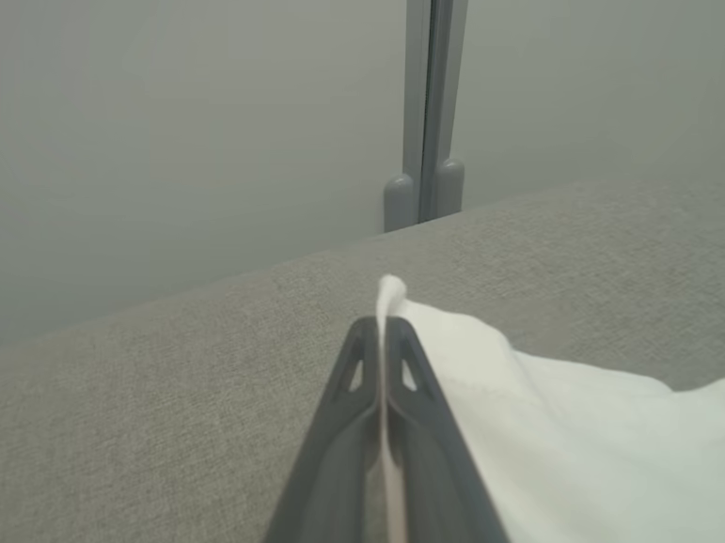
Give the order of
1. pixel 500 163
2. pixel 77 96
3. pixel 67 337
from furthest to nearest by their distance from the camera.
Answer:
pixel 500 163, pixel 77 96, pixel 67 337

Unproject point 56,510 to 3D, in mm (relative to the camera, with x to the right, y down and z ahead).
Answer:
(-97, 76, 144)

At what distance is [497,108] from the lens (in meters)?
0.563

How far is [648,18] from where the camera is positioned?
0.563 metres

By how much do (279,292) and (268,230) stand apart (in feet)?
1.027

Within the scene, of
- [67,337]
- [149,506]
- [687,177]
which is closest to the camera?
[149,506]

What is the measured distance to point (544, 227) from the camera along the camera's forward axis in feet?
0.838

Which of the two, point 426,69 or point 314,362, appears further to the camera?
point 426,69

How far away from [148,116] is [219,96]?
6.3 centimetres

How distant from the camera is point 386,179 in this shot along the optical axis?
0.558 meters

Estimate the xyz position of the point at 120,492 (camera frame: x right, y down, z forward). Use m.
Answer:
(-0.077, 0.071, 0.146)

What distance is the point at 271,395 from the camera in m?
0.173

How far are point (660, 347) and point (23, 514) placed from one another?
234 millimetres

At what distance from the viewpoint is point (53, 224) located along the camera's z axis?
0.429 m

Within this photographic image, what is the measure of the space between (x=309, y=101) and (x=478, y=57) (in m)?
0.199

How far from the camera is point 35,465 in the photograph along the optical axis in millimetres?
158

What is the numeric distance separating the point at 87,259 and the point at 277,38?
27.6 centimetres

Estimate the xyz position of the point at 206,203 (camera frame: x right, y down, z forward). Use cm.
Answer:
(-15.7, -6.9, 47.9)

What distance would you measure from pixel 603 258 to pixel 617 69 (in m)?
0.501

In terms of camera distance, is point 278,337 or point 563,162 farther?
point 563,162

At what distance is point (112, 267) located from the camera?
473 millimetres

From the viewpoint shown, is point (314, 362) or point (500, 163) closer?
point (314, 362)

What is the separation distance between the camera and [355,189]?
546mm
